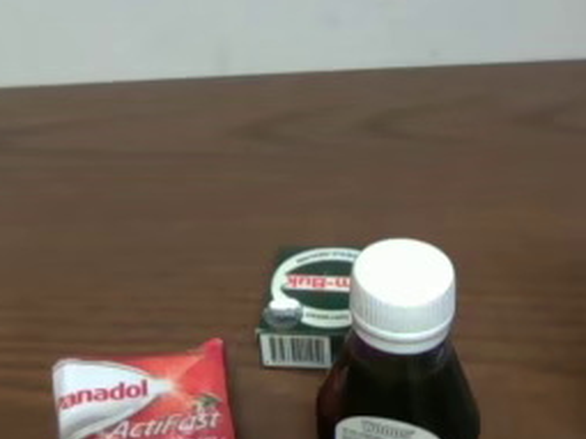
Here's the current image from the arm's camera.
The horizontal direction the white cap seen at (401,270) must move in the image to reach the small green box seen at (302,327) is left.
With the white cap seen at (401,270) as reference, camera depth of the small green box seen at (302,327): farther.
